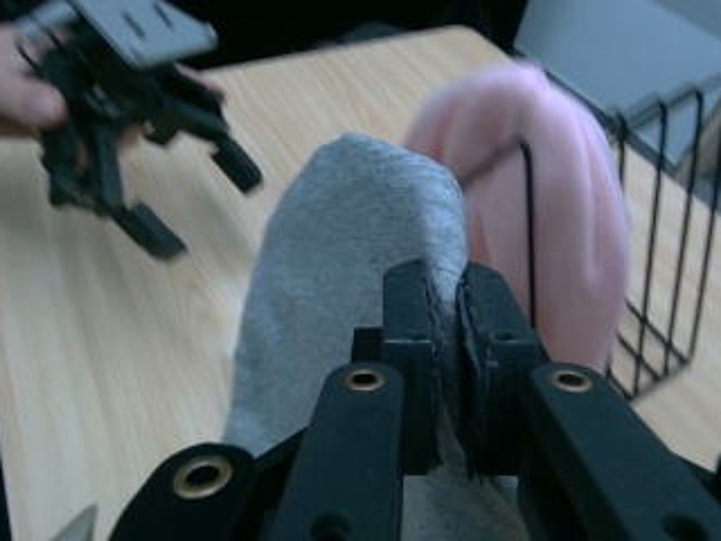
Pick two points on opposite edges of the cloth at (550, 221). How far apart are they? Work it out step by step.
Physical span ≈ 13.9 cm
Endpoints: (467, 77), (614, 330)
Span in the image = √((614 − 467)² + (330 − 77)²) = 293 px
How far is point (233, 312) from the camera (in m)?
0.349
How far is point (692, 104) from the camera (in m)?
1.337
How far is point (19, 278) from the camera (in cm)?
34.7
